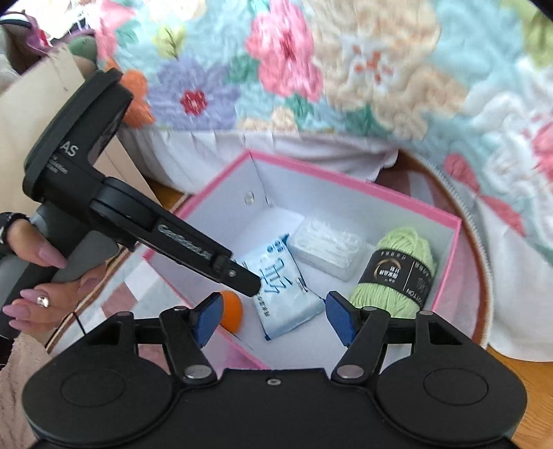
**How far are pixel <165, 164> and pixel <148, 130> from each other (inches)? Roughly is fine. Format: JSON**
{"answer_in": 3}

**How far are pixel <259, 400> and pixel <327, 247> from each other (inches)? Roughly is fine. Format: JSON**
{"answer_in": 11}

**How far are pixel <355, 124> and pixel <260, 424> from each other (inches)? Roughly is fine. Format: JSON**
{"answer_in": 11}

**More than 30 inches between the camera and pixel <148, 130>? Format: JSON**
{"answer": false}

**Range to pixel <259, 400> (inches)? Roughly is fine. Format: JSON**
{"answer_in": 2}

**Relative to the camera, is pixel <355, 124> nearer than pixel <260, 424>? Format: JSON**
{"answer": false}

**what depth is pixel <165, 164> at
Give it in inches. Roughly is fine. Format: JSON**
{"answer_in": 18}

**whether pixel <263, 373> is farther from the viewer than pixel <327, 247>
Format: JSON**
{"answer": false}

